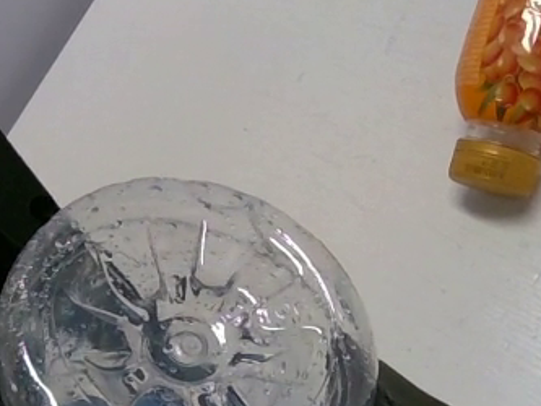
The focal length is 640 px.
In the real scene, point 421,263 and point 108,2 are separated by 18.1 inches, point to point.
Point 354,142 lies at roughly 15.9 inches from the camera.
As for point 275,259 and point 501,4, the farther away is point 501,4.
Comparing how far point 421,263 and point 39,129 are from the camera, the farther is point 39,129.
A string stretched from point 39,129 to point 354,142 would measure 14.3 inches.
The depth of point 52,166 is 23.1 inches.
